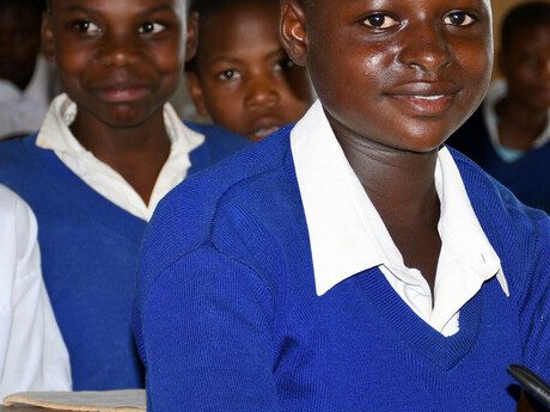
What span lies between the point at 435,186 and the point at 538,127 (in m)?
3.88

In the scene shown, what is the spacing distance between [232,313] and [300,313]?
0.10m

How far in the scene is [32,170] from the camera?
2.65m

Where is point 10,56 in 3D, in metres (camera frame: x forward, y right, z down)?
(6.53, -1.31, -0.74)

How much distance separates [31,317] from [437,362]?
1099 mm

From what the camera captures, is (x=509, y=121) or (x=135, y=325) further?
(x=509, y=121)

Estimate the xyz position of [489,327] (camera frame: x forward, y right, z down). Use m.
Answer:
(1.51, 0.25, 0.14)

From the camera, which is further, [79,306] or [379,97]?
[79,306]

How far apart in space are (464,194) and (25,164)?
129 centimetres

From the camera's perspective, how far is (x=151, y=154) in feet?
9.12

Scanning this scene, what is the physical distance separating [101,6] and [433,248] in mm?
1314

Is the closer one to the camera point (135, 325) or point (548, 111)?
point (135, 325)

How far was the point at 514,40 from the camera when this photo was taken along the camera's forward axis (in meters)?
5.65

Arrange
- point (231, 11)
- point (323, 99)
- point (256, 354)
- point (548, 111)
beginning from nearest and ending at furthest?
point (256, 354), point (323, 99), point (231, 11), point (548, 111)

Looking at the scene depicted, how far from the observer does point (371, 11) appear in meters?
1.48

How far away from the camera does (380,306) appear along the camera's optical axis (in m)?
1.43

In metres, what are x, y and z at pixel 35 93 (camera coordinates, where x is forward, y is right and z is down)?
(6.53, -1.19, -0.56)

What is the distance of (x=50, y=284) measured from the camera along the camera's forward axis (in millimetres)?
2523

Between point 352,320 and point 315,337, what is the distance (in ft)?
0.15

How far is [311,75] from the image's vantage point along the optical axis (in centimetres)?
163

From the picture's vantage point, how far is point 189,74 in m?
3.36

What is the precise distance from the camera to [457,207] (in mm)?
1575

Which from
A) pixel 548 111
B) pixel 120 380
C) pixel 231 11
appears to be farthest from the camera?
pixel 548 111
